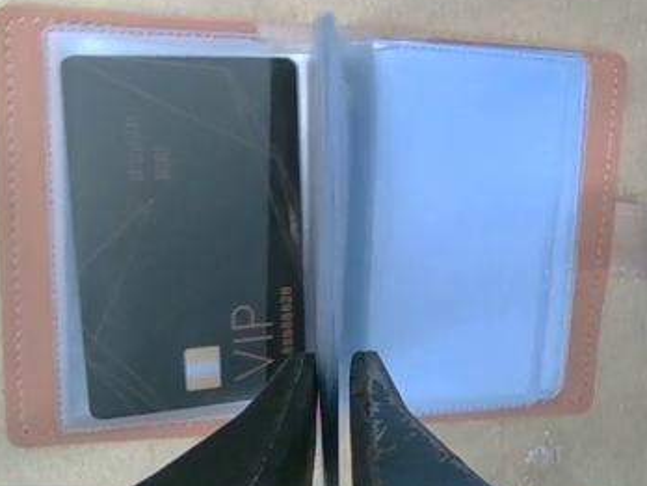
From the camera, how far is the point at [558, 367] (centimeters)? About 20.8 cm
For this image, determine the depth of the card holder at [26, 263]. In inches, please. About 7.0 in
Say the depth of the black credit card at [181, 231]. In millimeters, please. About 179 mm
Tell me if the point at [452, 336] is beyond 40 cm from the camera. No
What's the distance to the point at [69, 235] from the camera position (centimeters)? About 17.8 cm
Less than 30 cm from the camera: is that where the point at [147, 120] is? Yes
